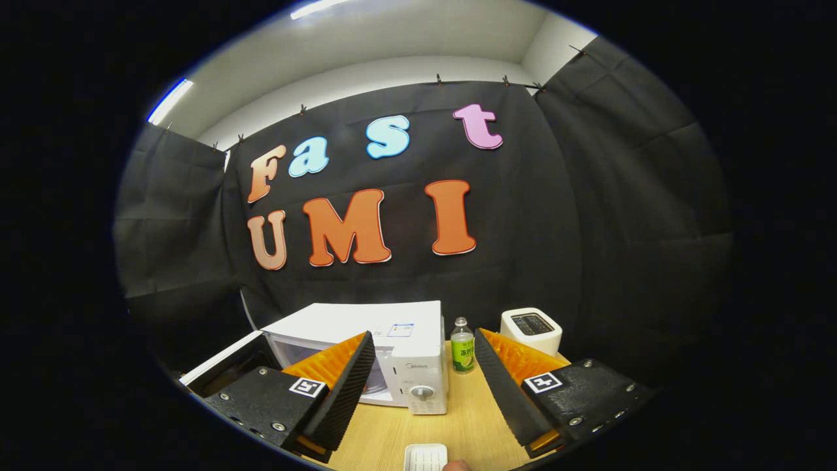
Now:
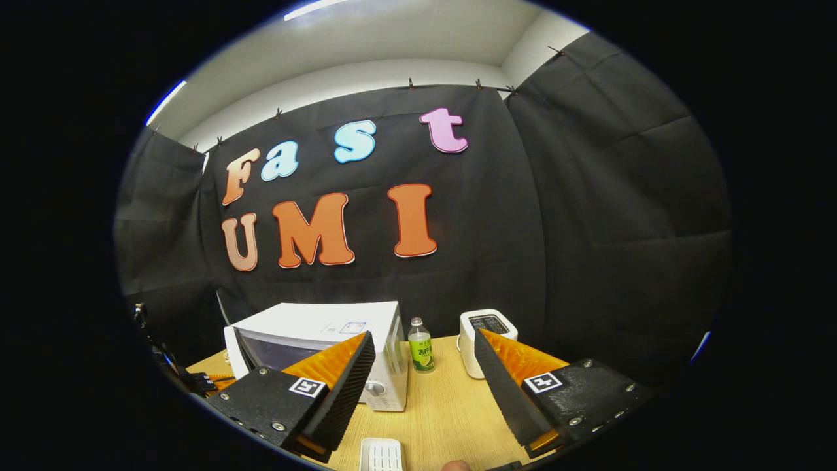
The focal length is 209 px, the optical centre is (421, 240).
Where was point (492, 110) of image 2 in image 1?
[523, 107]
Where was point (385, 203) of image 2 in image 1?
[422, 199]
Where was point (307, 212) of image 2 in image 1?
[340, 208]
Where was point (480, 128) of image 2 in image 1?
[513, 124]
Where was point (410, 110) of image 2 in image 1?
[442, 105]
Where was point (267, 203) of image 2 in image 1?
[296, 199]
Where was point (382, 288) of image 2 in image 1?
[420, 287]
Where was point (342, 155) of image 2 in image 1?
[376, 150]
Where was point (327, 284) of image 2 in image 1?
[361, 283]
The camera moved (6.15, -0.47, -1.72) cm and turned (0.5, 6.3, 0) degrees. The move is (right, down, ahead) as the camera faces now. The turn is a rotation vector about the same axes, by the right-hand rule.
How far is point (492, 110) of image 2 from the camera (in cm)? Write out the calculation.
Match in image 1: (523, 107)
Lens distortion: too large to triangulate
Estimated depth ≈ 83.4 cm
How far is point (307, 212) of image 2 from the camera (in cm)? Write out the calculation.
Match in image 1: (340, 208)
Lens distortion: too large to triangulate
Estimated depth ≈ 78.5 cm
